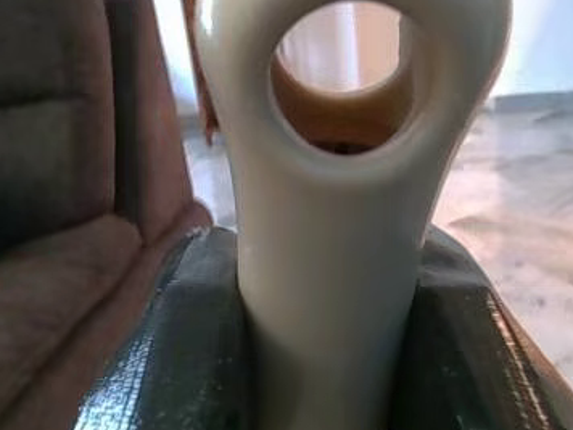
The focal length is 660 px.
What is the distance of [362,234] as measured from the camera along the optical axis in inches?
2.52

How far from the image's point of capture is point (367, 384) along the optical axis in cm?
7.7

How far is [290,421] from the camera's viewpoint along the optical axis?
78mm

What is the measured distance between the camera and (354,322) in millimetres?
70

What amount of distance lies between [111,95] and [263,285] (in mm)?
962

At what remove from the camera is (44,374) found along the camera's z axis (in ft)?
2.669

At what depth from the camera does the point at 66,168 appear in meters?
0.925

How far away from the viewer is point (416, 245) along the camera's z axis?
69 millimetres

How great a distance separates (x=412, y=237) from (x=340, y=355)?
1.5 cm

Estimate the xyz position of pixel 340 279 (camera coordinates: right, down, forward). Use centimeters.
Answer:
(0.5, 0.7, 6.7)

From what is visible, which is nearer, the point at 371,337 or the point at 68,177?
the point at 371,337

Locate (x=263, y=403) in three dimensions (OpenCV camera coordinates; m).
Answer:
(-0.003, 0.022, 0.077)

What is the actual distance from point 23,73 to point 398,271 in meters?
0.950

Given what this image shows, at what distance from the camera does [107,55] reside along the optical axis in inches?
38.04

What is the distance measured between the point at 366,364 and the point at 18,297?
0.831m

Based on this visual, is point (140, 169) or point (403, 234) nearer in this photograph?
point (403, 234)

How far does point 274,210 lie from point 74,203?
0.926 meters

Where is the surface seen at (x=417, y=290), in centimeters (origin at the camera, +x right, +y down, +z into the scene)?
(1.6, 0.9, 8.0)

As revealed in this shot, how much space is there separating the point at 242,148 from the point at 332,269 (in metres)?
0.015

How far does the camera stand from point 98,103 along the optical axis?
957 millimetres
